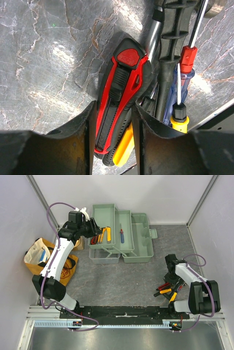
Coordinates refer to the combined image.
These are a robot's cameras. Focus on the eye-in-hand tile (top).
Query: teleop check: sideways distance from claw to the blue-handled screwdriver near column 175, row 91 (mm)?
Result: About 59 millimetres to the right, I think.
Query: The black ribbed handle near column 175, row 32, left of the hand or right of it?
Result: Right.
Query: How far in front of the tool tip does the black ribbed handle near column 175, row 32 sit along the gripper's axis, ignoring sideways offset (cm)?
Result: Around 1.3 centimetres forward.
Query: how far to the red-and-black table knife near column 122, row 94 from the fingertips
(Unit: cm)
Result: Something like 2.4 centimetres.
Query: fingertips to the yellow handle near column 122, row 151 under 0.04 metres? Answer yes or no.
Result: No.
